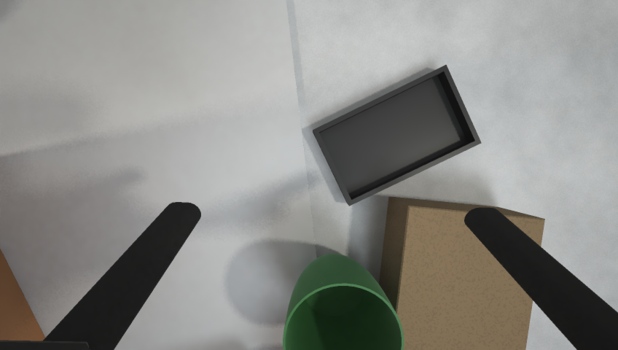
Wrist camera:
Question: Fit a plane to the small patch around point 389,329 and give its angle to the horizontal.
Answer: 88°

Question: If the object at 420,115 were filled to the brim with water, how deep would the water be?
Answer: 10 millimeters

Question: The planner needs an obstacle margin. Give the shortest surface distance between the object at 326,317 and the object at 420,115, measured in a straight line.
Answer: 36 millimeters

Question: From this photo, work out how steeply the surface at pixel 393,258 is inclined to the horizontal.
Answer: 90°

